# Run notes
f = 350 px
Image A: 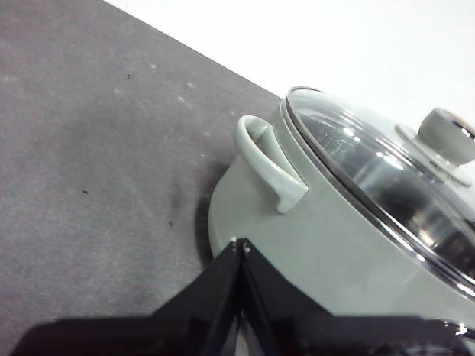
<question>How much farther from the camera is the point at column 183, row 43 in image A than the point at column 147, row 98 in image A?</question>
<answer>The camera's distance to the point at column 183, row 43 in image A is greater than its distance to the point at column 147, row 98 in image A by 255 mm.</answer>
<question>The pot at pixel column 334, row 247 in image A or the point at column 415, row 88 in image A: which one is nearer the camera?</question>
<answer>Comparing the pot at pixel column 334, row 247 in image A and the point at column 415, row 88 in image A, the smaller distance from the camera belongs to the pot at pixel column 334, row 247 in image A.</answer>
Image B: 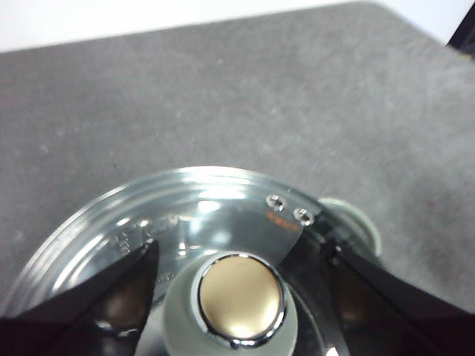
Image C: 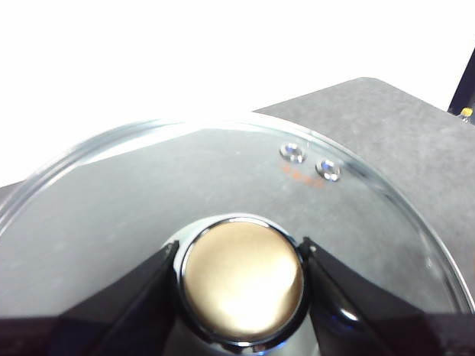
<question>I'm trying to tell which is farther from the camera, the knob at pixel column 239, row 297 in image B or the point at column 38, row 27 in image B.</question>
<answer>Ranking the knob at pixel column 239, row 297 in image B and the point at column 38, row 27 in image B by depth, the farther comes out as the point at column 38, row 27 in image B.</answer>
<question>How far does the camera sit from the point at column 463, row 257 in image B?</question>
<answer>The camera is separated from the point at column 463, row 257 in image B by 433 mm.</answer>
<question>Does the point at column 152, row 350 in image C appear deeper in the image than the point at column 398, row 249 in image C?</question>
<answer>no</answer>
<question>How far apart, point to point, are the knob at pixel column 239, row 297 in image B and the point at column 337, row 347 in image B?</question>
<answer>The Euclidean distance from the knob at pixel column 239, row 297 in image B to the point at column 337, row 347 in image B measures 155 mm.</answer>
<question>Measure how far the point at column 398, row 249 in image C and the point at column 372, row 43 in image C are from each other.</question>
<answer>The Euclidean distance from the point at column 398, row 249 in image C to the point at column 372, row 43 in image C measures 658 mm.</answer>
